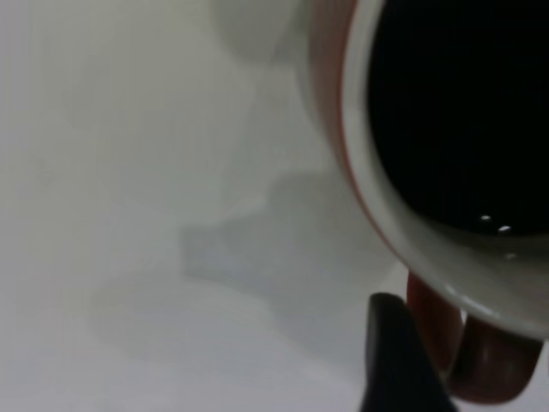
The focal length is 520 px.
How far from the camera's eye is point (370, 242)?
18.3 cm

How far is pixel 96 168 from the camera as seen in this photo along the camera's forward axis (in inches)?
7.19

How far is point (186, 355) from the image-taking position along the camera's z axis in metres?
0.209

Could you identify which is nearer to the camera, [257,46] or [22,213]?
[257,46]

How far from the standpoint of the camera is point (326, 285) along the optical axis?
0.192 meters

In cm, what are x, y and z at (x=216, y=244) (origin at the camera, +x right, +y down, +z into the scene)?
(-2.3, 1.2, 18.9)

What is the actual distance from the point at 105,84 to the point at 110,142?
0.063ft

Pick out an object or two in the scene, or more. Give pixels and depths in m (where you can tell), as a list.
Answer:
- coffee (463, 112): 0.160 m
- handle (493, 369)

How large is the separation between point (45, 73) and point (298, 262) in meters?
0.105

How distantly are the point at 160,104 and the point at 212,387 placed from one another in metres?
0.115

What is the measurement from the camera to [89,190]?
186mm

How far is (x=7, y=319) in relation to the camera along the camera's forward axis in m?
0.210

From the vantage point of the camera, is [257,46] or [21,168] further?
[21,168]

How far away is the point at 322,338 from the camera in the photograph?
0.657ft

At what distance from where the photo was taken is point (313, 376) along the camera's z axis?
0.680 feet

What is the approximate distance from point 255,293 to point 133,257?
0.047 m

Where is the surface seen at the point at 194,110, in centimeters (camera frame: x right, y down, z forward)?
(-2.8, -3.3, 17.2)
